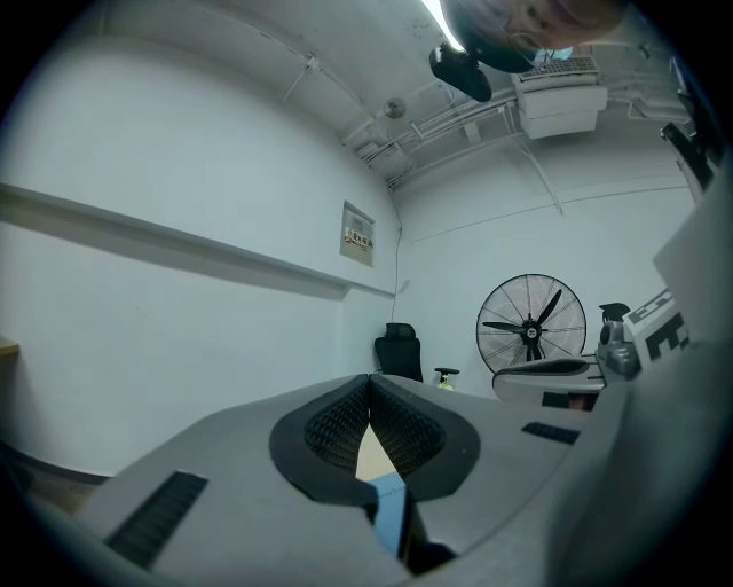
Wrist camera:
Question: what is distance of pixel (312, 361) to the camera
Measure in m.
Answer: 1.26

Question: Checking: how far is pixel (231, 312) from pixel (297, 284) (m)?
Answer: 0.50

Question: how far away is pixel (333, 237) from the camera in this shot
Measure in m.
Answer: 1.38

Question: Compared with pixel (297, 284), is pixel (360, 172) farther from the camera?
Answer: Yep

Question: Of pixel (231, 312) and pixel (306, 240), which sits deeper in the scene?
Answer: pixel (306, 240)

Question: What's the z-distance of pixel (414, 287) from the camera (m)?
Answer: 1.98

